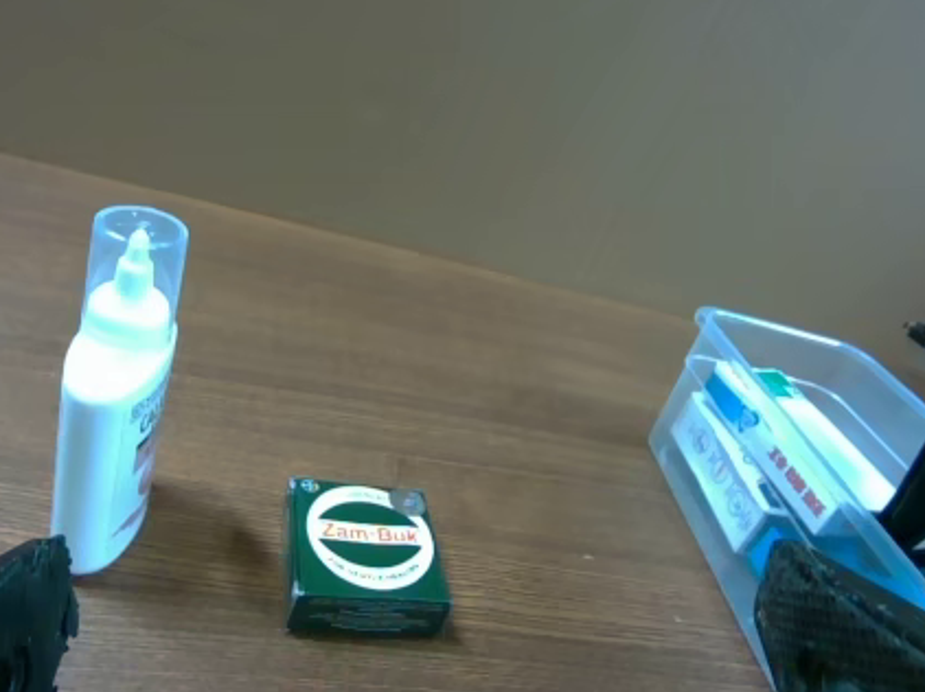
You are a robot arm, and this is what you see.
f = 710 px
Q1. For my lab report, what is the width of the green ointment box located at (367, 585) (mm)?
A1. It measures about 63 millimeters.

